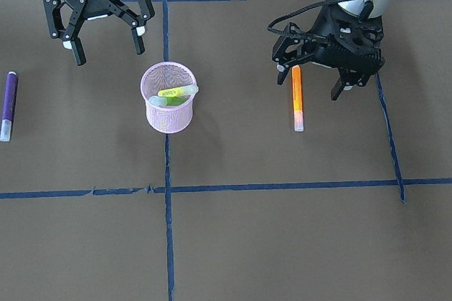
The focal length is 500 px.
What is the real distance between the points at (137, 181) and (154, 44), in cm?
27.8
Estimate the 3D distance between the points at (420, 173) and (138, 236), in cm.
50.1
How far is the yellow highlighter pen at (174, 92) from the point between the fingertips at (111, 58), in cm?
15.0
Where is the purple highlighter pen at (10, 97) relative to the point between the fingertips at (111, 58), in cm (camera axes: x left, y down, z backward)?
20.9, 4.5, -16.1
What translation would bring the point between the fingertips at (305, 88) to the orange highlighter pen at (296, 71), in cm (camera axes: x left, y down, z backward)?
-1.0, -4.4, -13.2
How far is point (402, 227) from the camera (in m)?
0.827
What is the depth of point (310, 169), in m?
0.860
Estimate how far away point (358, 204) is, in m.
0.840
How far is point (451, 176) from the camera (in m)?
0.867
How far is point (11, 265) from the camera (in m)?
0.779
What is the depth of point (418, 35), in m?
0.985
